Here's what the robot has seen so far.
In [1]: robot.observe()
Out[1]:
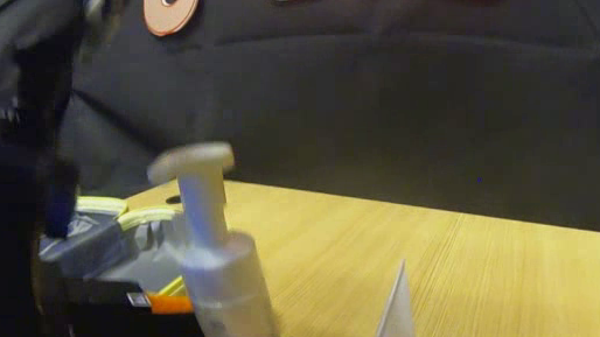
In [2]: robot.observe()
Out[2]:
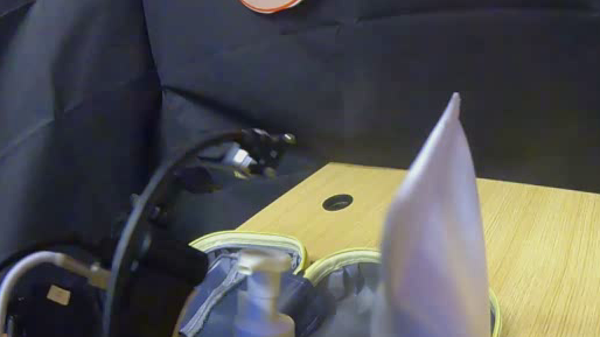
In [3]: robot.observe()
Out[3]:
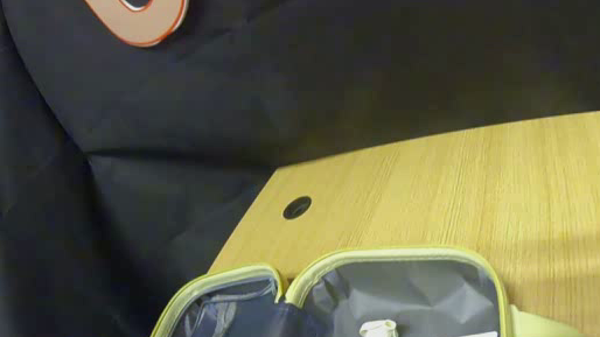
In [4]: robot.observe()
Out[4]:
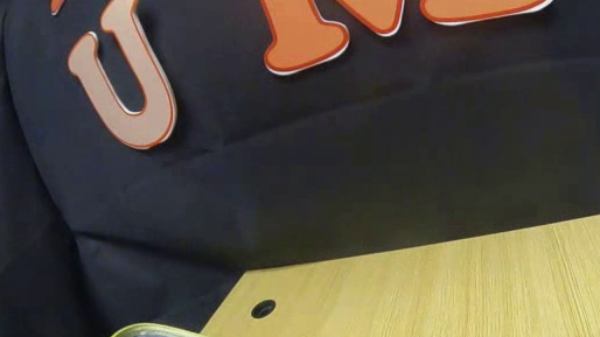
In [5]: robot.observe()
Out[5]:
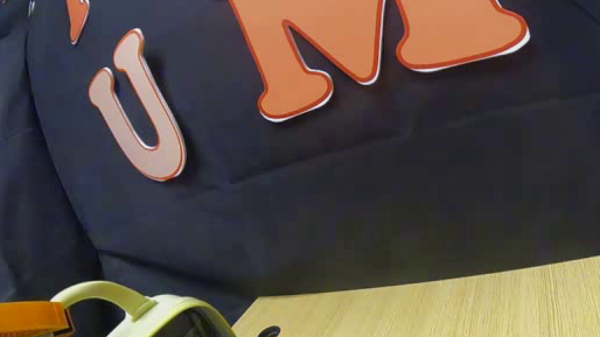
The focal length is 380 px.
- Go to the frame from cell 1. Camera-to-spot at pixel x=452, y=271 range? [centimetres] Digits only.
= 39.0
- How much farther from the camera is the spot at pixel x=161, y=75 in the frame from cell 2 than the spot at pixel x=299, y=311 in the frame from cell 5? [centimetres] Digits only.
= 21.2
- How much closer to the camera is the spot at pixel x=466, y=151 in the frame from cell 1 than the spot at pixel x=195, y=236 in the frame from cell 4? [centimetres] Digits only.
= 24.3
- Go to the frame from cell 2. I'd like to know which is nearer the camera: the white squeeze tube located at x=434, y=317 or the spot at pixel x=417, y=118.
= white squeeze tube located at x=434, y=317
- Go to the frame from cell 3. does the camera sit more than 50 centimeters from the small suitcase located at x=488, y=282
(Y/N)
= N
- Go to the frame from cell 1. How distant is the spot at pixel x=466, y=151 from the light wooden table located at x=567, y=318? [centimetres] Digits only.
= 31.4
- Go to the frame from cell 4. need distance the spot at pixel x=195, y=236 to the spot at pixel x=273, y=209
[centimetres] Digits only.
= 21.7
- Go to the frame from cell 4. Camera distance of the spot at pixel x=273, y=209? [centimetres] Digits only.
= 64.8
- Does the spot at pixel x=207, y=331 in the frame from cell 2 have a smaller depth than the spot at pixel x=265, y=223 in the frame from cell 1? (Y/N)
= Y
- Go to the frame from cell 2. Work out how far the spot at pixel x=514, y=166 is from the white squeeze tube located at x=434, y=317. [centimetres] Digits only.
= 49.9
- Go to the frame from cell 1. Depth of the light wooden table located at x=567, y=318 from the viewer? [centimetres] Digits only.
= 26.6
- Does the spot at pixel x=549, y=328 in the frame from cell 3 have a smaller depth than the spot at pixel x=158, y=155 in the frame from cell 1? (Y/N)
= Y
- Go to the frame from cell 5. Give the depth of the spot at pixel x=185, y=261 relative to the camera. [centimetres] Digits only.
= 81.9
